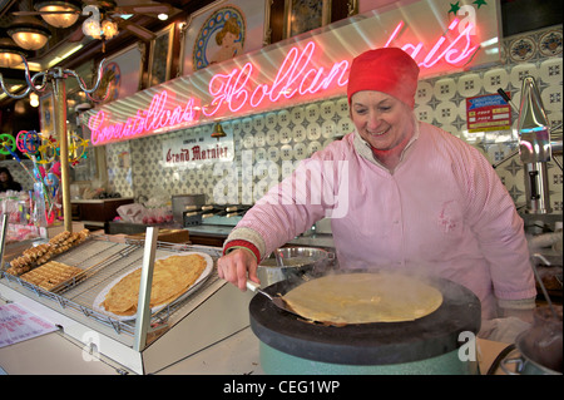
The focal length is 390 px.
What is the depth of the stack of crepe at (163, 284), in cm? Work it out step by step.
Opposite edges: (103, 308), (207, 261)
Real span ≈ 42.2 cm
Span in pixels = √((207 - 103)² + (308 - 261)²) = 114 px
Distance = focal length × real span / span in pixels = 390 × 42.2 / 114 = 144.4 cm
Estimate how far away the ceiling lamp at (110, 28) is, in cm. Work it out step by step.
Opposite edges: (109, 20), (109, 39)
Real span ≈ 20.1 cm
Span in pixels = 39 - 20 = 19 px
Distance = focal length × real span / span in pixels = 390 × 20.1 / 19 = 412.6 cm
